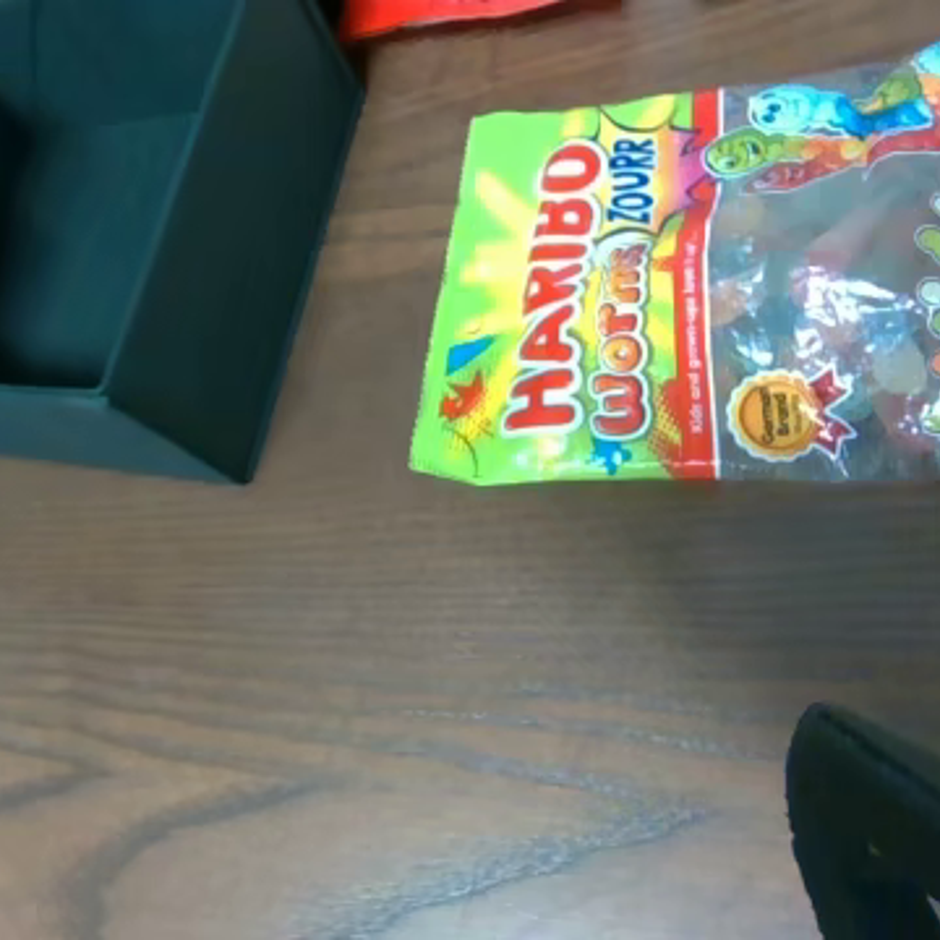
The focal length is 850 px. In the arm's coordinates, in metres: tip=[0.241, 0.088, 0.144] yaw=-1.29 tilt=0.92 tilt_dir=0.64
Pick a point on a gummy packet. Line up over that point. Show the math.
Gummy packet: at (792, 285)
Going straight down, the gripper lands at: (607, 811)
Offset right in the picture ~ 0.068 m
Offset up in the picture ~ 0.132 m
Picture right, in the arm's axes = (cos(yaw), sin(yaw)) = (cos(-1.29), sin(-1.29)) = (0.277, -0.961)
Picture up, in the arm's axes = (-sin(yaw), cos(yaw)) = (0.961, 0.277)
Move = offset right * picture right + offset up * picture up = 0.068 * (0.277, -0.961) + 0.132 * (0.961, 0.277) = (0.146, -0.029) m
Goal = tip + move = (0.241, 0.088) + (0.146, -0.029) = (0.387, 0.059) m
Length of the move = sqrt(0.146**2 + (-0.029)**2) = 0.149 m
Lined up to begin with (within 0.02 m)? 0.149 >= 0.02, so no
